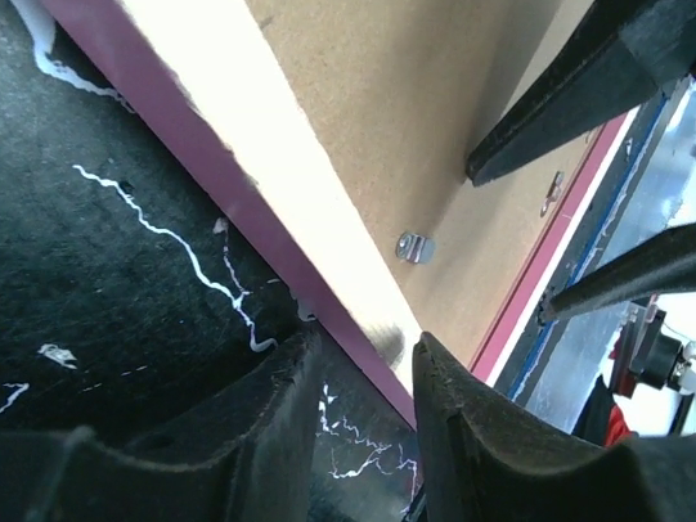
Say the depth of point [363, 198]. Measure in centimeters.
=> 13.0
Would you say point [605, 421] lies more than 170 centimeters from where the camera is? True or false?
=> false
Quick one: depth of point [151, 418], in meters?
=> 0.114
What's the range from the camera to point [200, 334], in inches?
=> 4.6
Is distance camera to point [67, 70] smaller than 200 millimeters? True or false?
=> true
